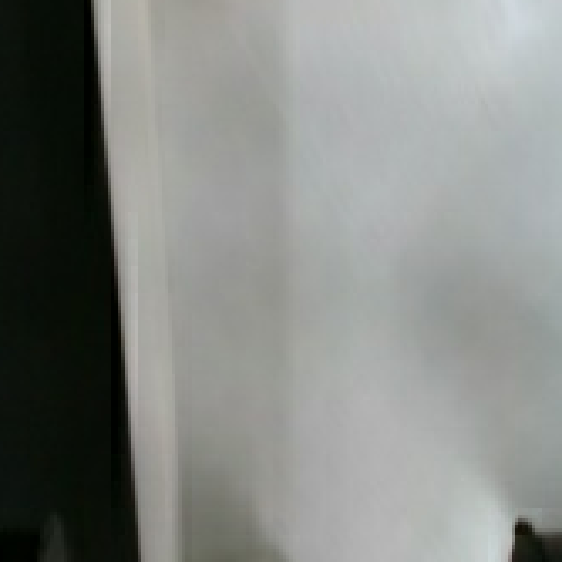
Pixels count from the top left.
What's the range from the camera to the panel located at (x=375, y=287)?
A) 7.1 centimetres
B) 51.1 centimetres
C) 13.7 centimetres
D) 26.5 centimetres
C
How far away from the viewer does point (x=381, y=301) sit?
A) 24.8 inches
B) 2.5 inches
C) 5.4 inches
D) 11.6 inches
C
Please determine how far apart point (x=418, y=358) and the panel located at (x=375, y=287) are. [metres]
0.017 metres
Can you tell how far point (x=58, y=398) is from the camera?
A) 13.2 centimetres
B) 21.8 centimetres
A
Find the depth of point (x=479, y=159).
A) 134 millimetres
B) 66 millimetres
A
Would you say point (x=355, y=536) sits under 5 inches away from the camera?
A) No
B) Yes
A
